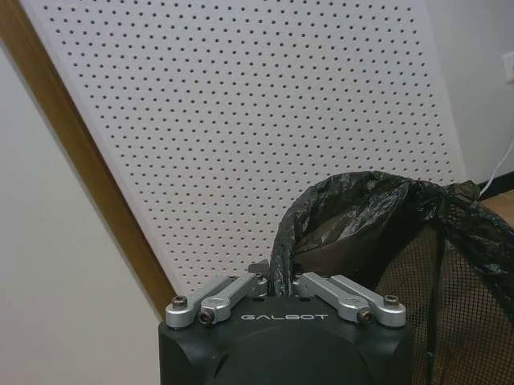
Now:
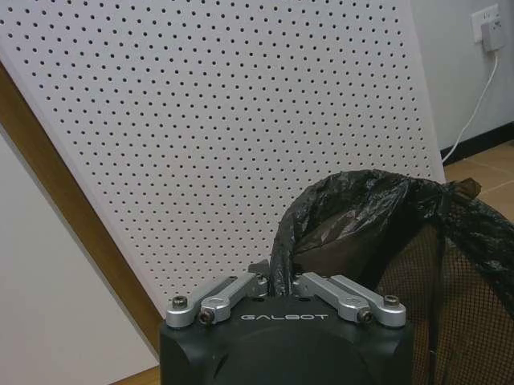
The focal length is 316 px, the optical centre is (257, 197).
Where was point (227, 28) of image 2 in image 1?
[274, 96]
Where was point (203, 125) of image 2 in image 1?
[251, 178]
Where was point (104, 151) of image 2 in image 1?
[164, 200]
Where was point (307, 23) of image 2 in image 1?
[345, 90]
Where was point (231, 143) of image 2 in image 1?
[275, 194]
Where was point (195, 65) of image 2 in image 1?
[246, 127]
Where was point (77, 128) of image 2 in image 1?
[143, 180]
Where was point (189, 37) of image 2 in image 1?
[241, 104]
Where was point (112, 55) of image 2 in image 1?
[175, 120]
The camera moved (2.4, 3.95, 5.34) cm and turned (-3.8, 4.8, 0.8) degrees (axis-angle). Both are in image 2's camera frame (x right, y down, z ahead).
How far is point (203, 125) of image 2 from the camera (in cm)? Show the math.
Same point in image 1: (251, 178)
Lens distortion: small
With the camera's turn undone = (251, 178) rotated by (3.8, -4.8, -0.8) degrees = (224, 157)
Parallax in y = 157 − 125 = 32 px
Pixels from centre = 157 − 197 = -40 px
Depth = (focal length × move down − pixels from centre × move ahead) ÷ parallax = (316 × 3.95 − (-40) × 5.34) ÷ 32 = (1248.2 − (-213.6)) ÷ 32 = 1461.8 ÷ 32 = 45.7 cm
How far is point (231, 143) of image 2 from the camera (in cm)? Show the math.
Same point in image 1: (275, 194)
Lens distortion: small
With the camera's turn undone = (275, 194) rotated by (3.8, -4.8, -0.8) degrees = (248, 173)
Parallax in y = 173 − 143 = 30 px
Pixels from centre = 173 − 197 = -24 px
Depth = (focal length × move down − pixels from centre × move ahead) ÷ parallax = (316 × 3.95 − (-24) × 5.34) ÷ 30 = (1248.2 − (-128.16)) ÷ 30 = 1376.36 ÷ 30 = 45.9 cm
